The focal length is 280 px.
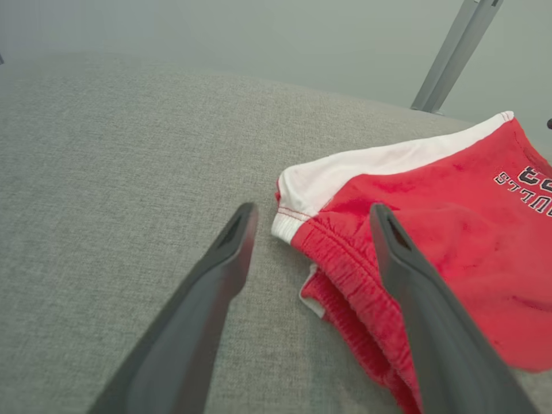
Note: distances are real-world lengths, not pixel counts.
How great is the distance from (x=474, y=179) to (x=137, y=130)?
0.911 ft

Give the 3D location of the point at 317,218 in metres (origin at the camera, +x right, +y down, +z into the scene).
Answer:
(0.023, 0.006, 0.152)

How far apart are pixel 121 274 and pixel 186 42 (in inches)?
22.87

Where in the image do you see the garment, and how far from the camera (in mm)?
[508,247], 177 mm

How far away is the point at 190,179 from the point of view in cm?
19.7

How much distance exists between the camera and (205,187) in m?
0.19

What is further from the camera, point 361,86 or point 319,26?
point 361,86

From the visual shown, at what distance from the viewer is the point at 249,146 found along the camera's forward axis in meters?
0.23

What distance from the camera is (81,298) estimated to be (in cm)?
14.3

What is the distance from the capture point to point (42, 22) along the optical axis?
583 millimetres

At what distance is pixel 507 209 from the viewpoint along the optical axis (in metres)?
0.20

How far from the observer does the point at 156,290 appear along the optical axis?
0.486 ft

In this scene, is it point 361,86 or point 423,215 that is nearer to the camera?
point 423,215

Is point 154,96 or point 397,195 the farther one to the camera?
point 154,96

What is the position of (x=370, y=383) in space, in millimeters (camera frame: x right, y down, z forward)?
(45, 84, 130)

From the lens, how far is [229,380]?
127 millimetres

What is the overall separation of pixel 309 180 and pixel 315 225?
1.28 inches

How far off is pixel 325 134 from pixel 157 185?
0.15m
